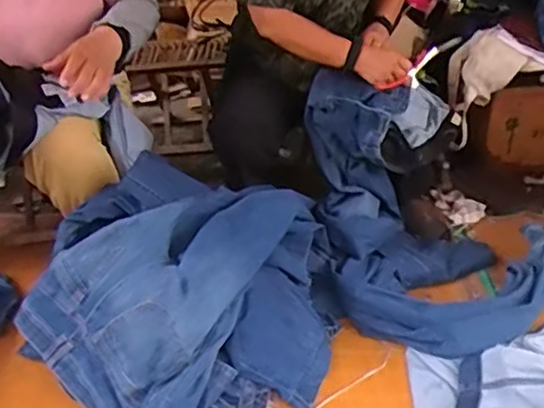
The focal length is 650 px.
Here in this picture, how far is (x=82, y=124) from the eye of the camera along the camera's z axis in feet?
4.29

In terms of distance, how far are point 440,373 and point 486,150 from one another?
0.92m

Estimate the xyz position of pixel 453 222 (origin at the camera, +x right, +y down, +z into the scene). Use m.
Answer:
(0.476, 0.050, 1.729)

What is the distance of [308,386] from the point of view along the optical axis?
48.66 inches

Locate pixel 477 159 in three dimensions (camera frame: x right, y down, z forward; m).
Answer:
(0.616, -0.133, 1.976)

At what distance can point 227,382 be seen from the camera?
1.13 meters

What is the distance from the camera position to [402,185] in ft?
5.20

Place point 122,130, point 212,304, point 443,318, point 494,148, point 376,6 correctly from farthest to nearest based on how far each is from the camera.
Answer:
point 494,148, point 376,6, point 122,130, point 443,318, point 212,304

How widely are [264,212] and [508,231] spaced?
0.73 m

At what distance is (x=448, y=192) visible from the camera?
1854mm

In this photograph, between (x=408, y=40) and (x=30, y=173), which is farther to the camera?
(x=408, y=40)

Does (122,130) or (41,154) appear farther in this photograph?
(122,130)

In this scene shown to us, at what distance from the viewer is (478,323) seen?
123.9 cm

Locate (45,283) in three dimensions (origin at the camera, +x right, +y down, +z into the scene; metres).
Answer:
(-0.415, 0.145, 1.165)

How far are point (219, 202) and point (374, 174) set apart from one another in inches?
16.92

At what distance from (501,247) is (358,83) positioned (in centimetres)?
54.0

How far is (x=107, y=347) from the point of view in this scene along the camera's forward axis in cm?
111.2

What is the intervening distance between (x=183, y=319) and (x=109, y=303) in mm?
144

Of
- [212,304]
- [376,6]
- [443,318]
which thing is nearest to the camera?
[212,304]

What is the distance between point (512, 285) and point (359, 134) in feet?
1.52

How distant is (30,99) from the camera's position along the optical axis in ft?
4.29

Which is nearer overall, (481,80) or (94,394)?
(94,394)

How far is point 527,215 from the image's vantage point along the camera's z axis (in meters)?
1.73
